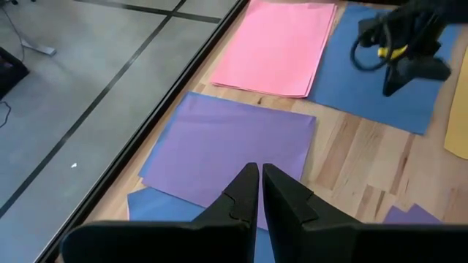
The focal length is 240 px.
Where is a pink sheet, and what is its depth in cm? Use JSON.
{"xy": [268, 63], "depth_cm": 57.0}
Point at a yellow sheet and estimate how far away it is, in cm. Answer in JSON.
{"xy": [457, 128], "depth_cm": 39.5}
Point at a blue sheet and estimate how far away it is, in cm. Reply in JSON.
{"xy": [346, 88], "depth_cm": 48.4}
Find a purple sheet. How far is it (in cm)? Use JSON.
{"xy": [227, 134], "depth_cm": 50.3}
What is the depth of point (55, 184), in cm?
182.1
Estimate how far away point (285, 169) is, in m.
0.435
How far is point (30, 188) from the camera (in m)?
1.862
